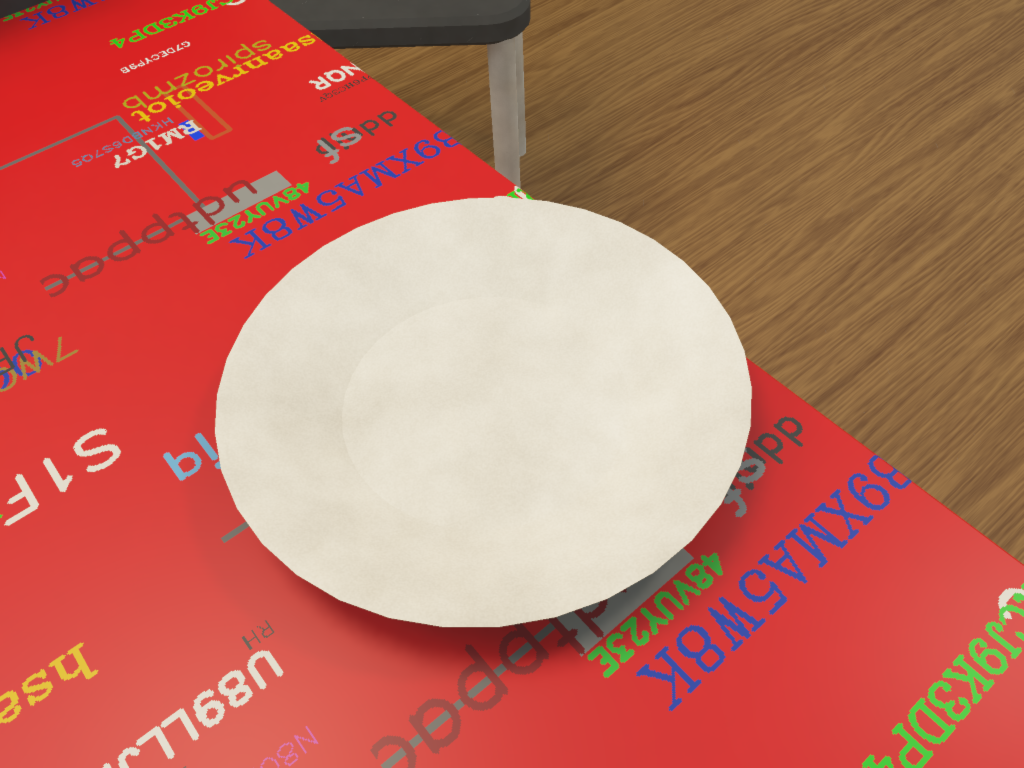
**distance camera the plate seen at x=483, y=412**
30.4 cm.

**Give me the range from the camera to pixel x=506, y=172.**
97.0 cm.

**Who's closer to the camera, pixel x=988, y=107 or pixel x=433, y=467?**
Pixel x=433, y=467.

